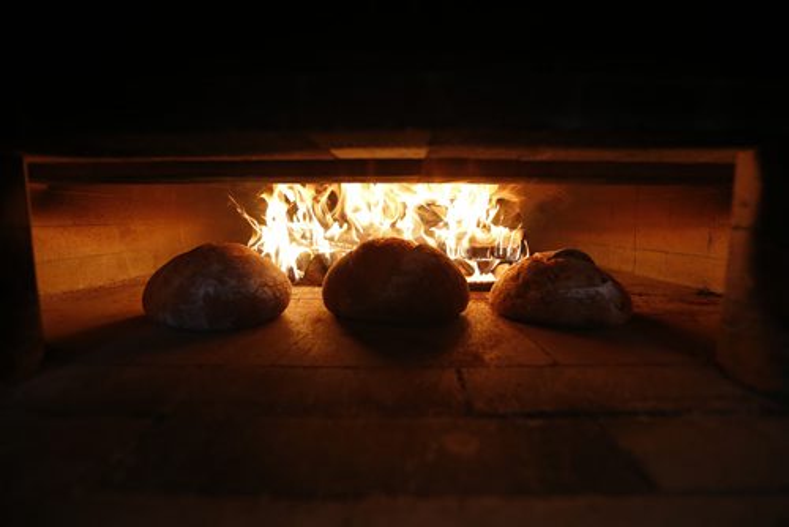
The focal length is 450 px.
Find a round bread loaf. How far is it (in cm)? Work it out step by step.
Location: (216, 289)
Endpoints: (142, 294), (289, 284)
Size in pixels = sqrt((289 - 142)^2 + (294 - 284)^2) = 147 px
Physical size: about 24.5 cm
Depth = focal length * physical size / size in pixels = 450 * 24.5 / 147 = 75.0 cm
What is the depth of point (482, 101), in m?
0.526
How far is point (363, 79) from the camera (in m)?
0.525
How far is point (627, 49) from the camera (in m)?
0.523
